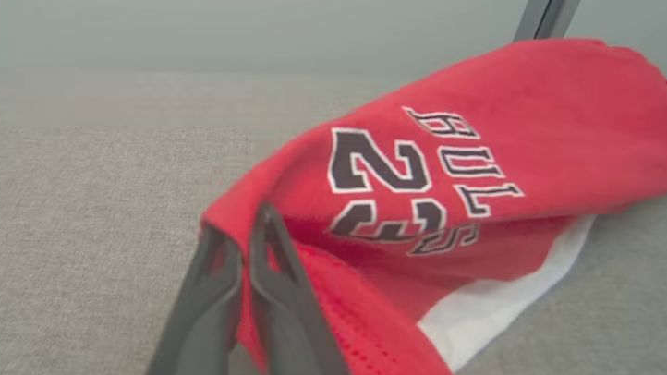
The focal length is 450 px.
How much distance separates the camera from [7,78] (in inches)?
12.50

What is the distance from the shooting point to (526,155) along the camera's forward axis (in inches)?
6.48

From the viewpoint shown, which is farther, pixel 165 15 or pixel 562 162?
pixel 165 15

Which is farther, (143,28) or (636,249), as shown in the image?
(143,28)

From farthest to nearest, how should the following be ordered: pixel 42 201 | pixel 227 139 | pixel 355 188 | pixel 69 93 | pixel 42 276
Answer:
pixel 69 93, pixel 227 139, pixel 42 201, pixel 42 276, pixel 355 188

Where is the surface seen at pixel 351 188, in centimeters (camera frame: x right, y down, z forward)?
(0.4, 0.0, 11.7)

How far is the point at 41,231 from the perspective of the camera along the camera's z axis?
19.3cm

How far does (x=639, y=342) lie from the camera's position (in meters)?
0.189

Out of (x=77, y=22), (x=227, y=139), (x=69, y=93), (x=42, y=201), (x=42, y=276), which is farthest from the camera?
(x=77, y=22)

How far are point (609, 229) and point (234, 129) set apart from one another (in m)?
0.199

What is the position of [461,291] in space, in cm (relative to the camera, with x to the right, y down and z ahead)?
(5.0, 4.2, 19.6)

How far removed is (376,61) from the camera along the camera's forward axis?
0.640 m

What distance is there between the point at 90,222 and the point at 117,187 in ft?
0.088

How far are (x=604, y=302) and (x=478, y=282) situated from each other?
1.95 inches

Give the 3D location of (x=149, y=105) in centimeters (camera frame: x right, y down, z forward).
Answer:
(-12.5, -5.6, 29.2)

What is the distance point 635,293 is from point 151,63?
22.73 inches

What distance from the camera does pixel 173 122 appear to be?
276mm

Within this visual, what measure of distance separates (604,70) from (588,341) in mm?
128

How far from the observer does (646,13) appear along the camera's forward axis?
653mm

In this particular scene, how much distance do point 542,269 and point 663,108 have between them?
0.333ft

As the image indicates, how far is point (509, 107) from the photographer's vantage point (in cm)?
17.9

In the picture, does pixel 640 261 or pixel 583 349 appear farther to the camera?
pixel 640 261

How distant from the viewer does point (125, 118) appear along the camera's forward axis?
275 millimetres
